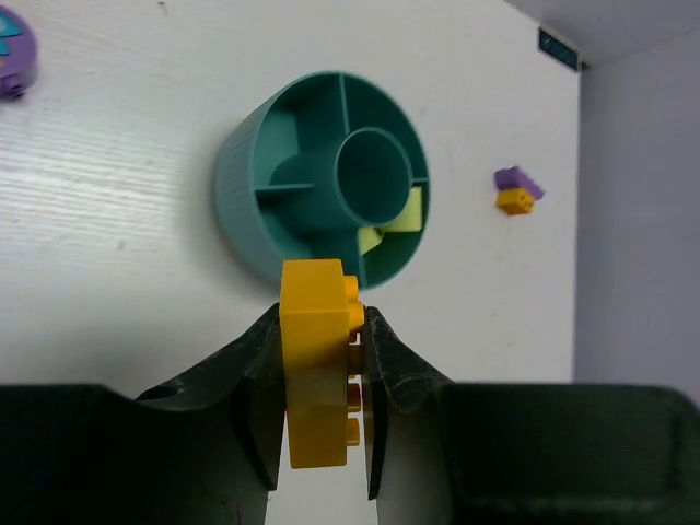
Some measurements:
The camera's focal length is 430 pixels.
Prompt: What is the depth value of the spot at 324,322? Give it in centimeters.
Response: Roughly 12.5 centimeters from the viewpoint.

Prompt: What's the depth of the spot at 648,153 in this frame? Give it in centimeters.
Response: Maybe 62.3 centimeters.

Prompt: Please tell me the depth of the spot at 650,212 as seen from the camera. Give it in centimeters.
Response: 61.6 centimeters.

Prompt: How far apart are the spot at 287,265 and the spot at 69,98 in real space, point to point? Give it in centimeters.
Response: Close to 23.7 centimeters.

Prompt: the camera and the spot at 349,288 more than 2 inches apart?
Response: yes

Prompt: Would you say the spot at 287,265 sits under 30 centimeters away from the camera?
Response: yes

